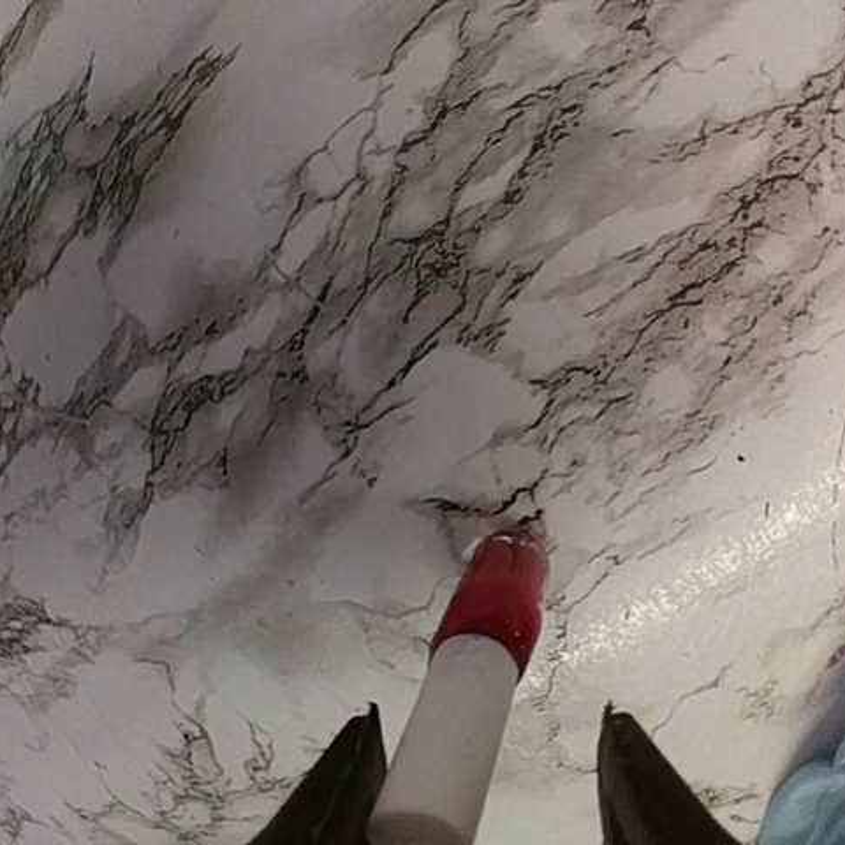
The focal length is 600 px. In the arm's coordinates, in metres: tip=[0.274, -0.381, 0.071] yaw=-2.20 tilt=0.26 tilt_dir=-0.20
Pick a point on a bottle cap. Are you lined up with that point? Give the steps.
Bottle cap: pixel (442, 749)
Where the gripper would land: (517, 594)
Error right in the picture ~ -0.005 m
Error up in the picture ~ 0.011 m (measured in the arm's xy plane; from this camera angle, the point appears below the landing spot)
Picture right, in the arm's axes = (cos(yaw), sin(yaw)) = (cos(-2.20), sin(-2.20)) = (-0.589, -0.808)
Picture up, in the arm's axes = (-sin(yaw), cos(yaw)) = (0.808, -0.589)
Move = error right * picture right + error up * picture up = -0.005 * (-0.589, -0.808) + 0.011 * (0.808, -0.589) = (0.012, -0.002) m
Goal = tip + move = (0.274, -0.381) + (0.012, -0.002) = (0.286, -0.383) m
Distance to move = sqrt(0.012**2 + (-0.002)**2) = 0.012 m
Lined up (within 0.02 m)? 0.012 < 0.02, so yes
